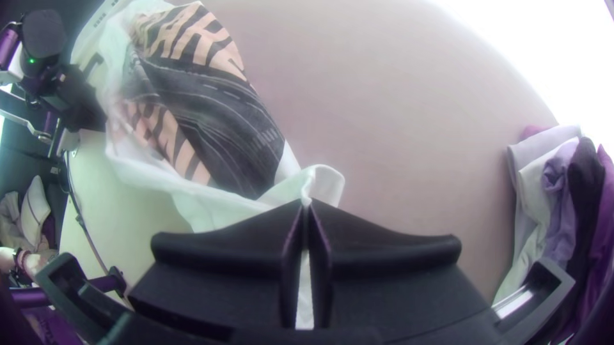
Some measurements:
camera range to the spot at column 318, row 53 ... 261 millimetres.
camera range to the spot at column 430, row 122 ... 230 millimetres.
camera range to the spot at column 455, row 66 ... 243 millimetres.
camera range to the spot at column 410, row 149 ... 225 millimetres.
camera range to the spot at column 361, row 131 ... 235 millimetres.
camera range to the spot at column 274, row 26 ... 278 millimetres.
